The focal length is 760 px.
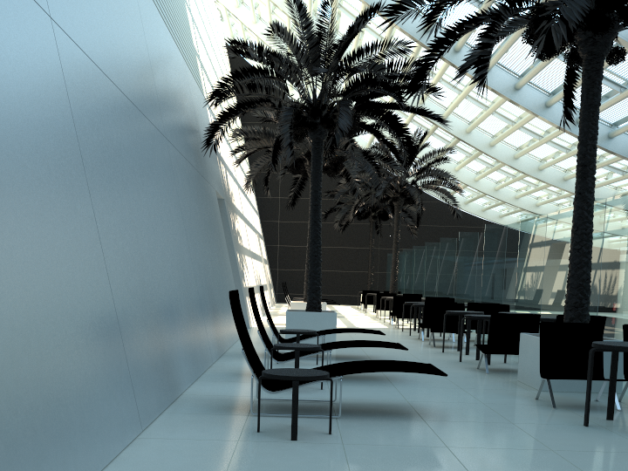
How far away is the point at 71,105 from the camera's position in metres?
6.18

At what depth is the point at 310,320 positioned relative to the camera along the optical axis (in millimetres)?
14846

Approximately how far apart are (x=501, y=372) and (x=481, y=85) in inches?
169

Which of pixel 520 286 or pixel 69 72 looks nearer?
pixel 69 72

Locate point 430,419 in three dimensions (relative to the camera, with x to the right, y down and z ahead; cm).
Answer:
(110, 171, 698)

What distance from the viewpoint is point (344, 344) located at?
9805 millimetres

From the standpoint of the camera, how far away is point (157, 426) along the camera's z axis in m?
6.26

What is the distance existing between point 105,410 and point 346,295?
115ft

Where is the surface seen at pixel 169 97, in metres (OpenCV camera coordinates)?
(-2.29, -2.15, 12.59)

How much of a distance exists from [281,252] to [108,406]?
1374 inches

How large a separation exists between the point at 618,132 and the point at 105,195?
17.5 metres

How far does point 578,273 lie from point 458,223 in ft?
101

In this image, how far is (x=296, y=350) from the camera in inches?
335

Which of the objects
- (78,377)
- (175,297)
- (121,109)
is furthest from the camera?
(175,297)

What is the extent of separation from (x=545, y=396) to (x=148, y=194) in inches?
202

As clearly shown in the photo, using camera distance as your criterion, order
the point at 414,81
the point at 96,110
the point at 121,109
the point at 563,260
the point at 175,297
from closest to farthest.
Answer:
the point at 96,110 → the point at 121,109 → the point at 175,297 → the point at 414,81 → the point at 563,260

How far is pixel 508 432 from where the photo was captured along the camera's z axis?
6.50 meters

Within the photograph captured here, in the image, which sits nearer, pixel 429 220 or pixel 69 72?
pixel 69 72

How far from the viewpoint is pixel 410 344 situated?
51.0 ft

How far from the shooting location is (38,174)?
4917 mm

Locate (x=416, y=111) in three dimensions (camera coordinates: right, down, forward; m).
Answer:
(1.98, -2.35, 15.50)

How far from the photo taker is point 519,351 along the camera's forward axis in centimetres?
1017
